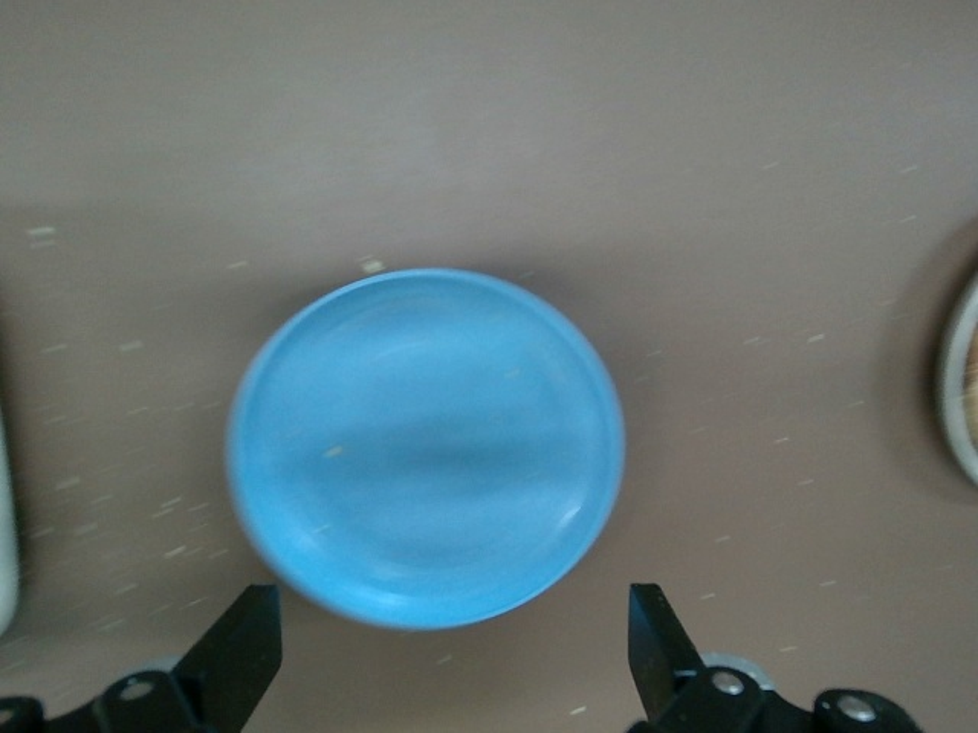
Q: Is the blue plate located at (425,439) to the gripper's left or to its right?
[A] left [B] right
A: A
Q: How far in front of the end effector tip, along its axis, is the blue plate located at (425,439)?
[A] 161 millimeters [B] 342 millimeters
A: A
